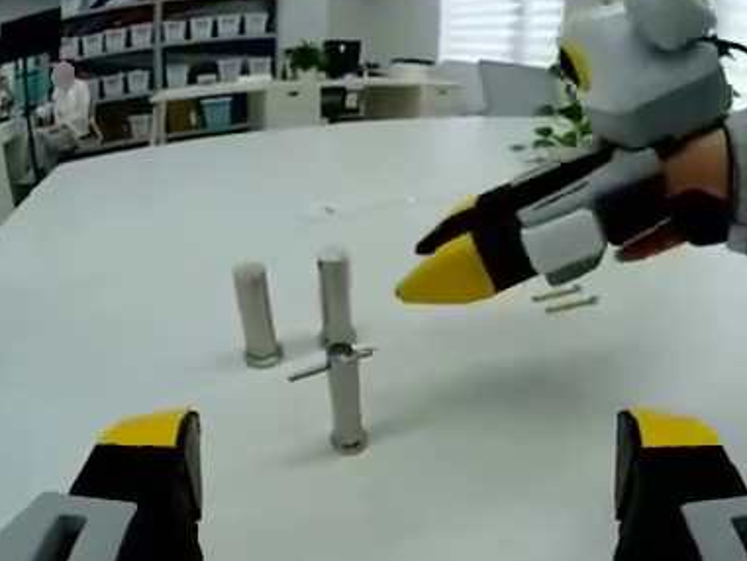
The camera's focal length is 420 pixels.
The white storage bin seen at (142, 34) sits 3748 mm from the camera.
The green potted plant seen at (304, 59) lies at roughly 3052 mm from the camera.
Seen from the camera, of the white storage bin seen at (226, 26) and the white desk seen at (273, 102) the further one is the white storage bin.
